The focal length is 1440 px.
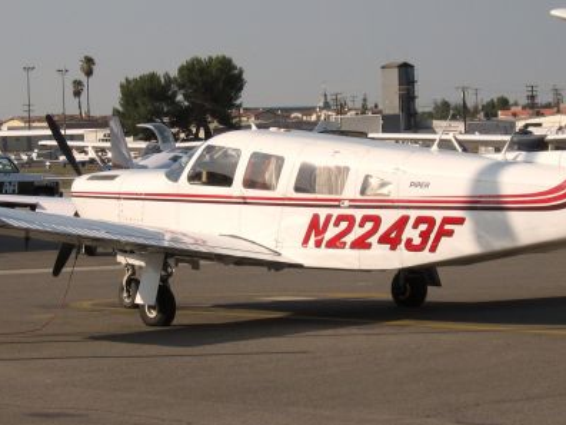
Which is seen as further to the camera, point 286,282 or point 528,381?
point 286,282

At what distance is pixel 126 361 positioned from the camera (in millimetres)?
14875

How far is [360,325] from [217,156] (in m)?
2.97

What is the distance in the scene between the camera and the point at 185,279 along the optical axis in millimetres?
24598

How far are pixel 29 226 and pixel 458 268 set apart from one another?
37.1 ft

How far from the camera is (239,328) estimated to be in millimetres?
17614

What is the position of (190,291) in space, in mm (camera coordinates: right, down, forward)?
(-1434, 1224, 22588)

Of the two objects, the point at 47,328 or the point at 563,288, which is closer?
the point at 47,328

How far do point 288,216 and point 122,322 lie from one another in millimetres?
2557

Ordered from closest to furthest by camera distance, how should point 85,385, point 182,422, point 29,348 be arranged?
point 182,422 < point 85,385 < point 29,348

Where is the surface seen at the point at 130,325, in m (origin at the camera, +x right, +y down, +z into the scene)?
(-1.89, 1.40, 18.04)

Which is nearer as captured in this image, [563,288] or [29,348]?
[29,348]

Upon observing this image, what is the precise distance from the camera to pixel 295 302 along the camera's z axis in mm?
20633

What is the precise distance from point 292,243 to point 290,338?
1.61 m

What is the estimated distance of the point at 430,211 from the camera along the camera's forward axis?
16636 millimetres

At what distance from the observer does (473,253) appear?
54.1 feet

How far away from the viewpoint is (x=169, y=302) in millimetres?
17625

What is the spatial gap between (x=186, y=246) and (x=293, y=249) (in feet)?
4.60

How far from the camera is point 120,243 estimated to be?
16959 millimetres

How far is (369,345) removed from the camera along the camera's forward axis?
51.6 ft

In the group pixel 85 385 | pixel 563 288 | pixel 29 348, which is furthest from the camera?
pixel 563 288

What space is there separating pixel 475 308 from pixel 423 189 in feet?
10.7

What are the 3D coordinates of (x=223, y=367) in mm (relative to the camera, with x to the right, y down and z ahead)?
(-586, 1528, 14357)
